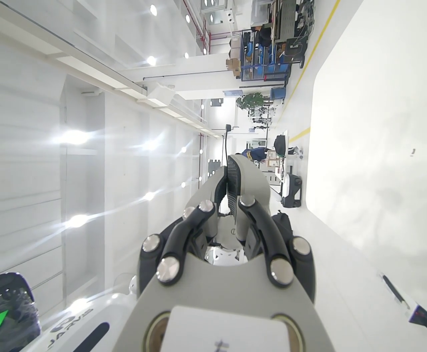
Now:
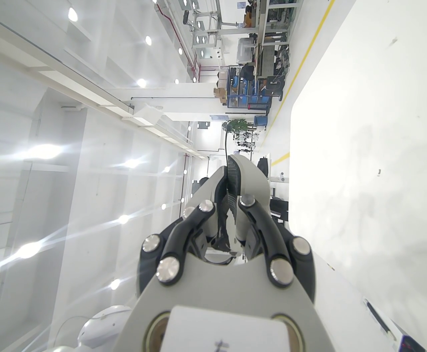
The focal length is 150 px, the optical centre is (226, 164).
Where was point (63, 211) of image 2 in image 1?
[99, 189]
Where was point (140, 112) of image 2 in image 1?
[153, 92]
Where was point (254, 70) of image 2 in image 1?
[271, 33]
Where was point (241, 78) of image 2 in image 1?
[256, 45]
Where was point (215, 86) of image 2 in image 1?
[227, 57]
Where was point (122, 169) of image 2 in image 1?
[143, 151]
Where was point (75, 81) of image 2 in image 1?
[89, 65]
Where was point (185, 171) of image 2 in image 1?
[201, 150]
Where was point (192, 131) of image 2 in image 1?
[205, 109]
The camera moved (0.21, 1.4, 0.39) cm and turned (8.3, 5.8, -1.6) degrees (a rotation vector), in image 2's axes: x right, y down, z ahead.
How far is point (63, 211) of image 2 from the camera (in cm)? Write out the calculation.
In image 1: (99, 189)
Lens distortion: small
With the camera's turn undone = (99, 189) rotated by (-8.3, -5.8, 1.6) degrees = (64, 212)
Shift in x = 64 - 63 = 1 px, too small to triangulate
Depth by eye: about 323.4 cm
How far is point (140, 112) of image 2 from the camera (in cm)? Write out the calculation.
In image 1: (153, 92)
Lens distortion: small
With the camera's turn undone = (153, 92) rotated by (-8.3, -5.8, 1.6) degrees = (140, 112)
Shift in x = 140 - 140 = 0 px, too small to triangulate
Depth by eye: about 429.6 cm
